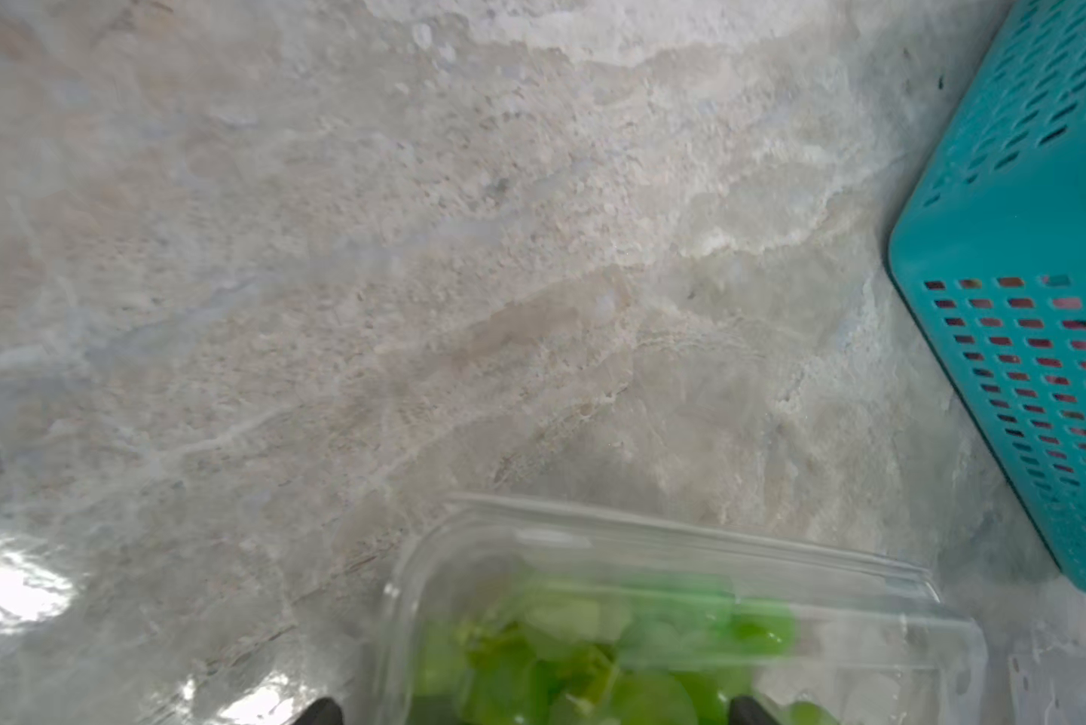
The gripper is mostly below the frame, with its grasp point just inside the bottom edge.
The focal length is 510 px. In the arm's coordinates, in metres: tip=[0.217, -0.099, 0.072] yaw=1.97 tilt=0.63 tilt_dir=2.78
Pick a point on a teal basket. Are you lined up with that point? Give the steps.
Teal basket: pixel (1083, 238)
Spot straight below the gripper: (445, 609)
Error right in the picture ≈ 0.182 m
Error up in the picture ≈ 0.105 m
Picture right, in the arm's axes = (cos(yaw), sin(yaw)) = (cos(1.97), sin(1.97)) = (-0.389, 0.921)
Picture up, in the arm's axes = (-sin(yaw), cos(yaw)) = (-0.921, -0.389)
Move = error right × picture right + error up × picture up = 0.182 × (-0.389, 0.921) + 0.105 × (-0.921, -0.389) = (-0.168, 0.127) m
New position = tip + move = (0.217, -0.099) + (-0.168, 0.127) = (0.049, 0.028) m
Length of the move = √((-0.168)² + 0.127²) = 0.211 m
Lined up (within 0.02 m)? 0.211 ≥ 0.02, so no
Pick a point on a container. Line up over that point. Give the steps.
Container: pixel (887, 655)
Spot straight below the gripper: (445, 609)
Error right in the picture ≈ 0.217 m
Error up in the picture ≈ -0.055 m
Picture right, in the arm's axes = (cos(yaw), sin(yaw)) = (cos(1.97), sin(1.97)) = (-0.389, 0.921)
Picture up, in the arm's axes = (-sin(yaw), cos(yaw)) = (-0.921, -0.389)
Move = error right × picture right + error up × picture up = 0.217 × (-0.389, 0.921) + (-0.055) × (-0.921, -0.389) = (-0.034, 0.221) m
New position = tip + move = (0.217, -0.099) + (-0.034, 0.221) = (0.183, 0.122) m
Length of the move = √((-0.034)² + 0.221²) = 0.224 m
Lined up before moving (within 0.02 m)? 0.224 ≥ 0.02, so no
